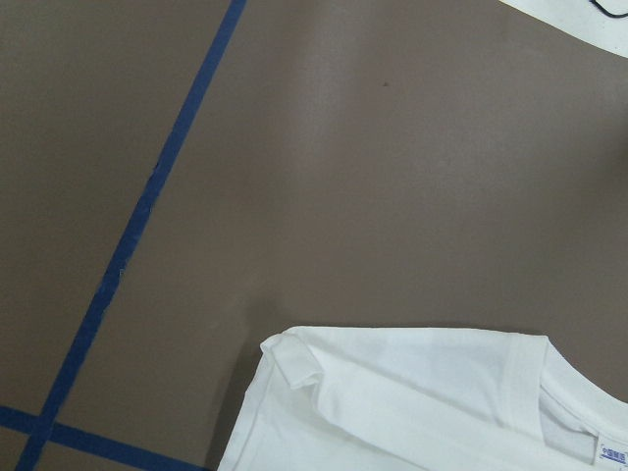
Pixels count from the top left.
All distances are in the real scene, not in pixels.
How far would I have to move to get from the point at column 544, row 122 to the point at column 359, row 206 in a straight line?
17.1 cm.

Distance of the point at column 9, row 267 from the lens?
26.0 cm.

Checking: how far is the point at column 544, row 185 from the point at column 154, row 232?
28.1 cm.

distance the point at column 9, row 267 and the point at column 312, row 441
20.2 cm.

